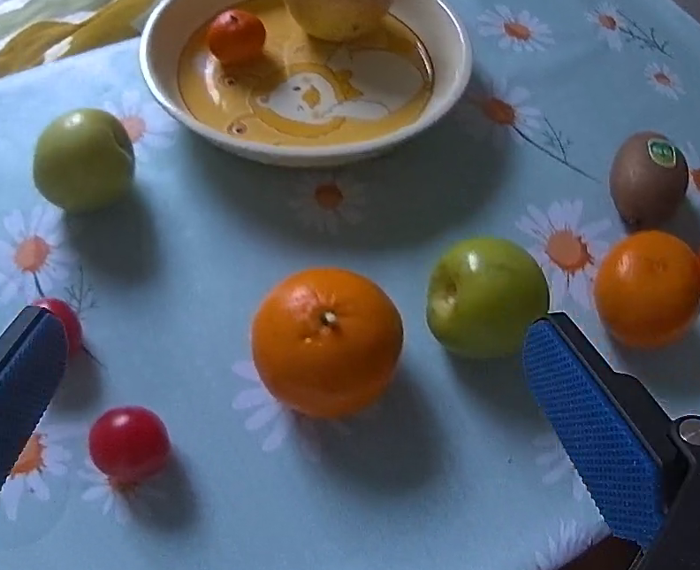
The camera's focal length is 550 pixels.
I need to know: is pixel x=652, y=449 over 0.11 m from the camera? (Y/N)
N.
